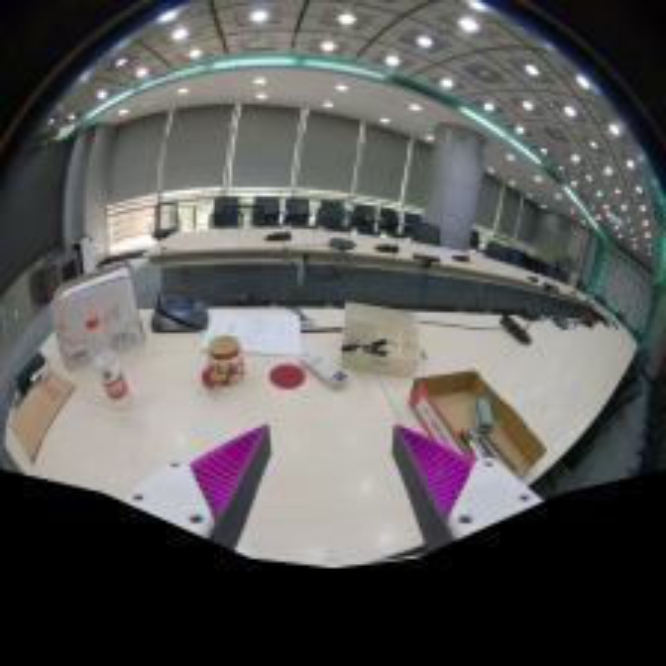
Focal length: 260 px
Which way should the gripper drift, left or right, to bump into the small jar-like container near column 224, row 361? Format: JSON
=> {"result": "left"}
From the camera's own point of view, is the small jar-like container near column 224, row 361 toward its left or right? Format: JSON
=> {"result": "left"}
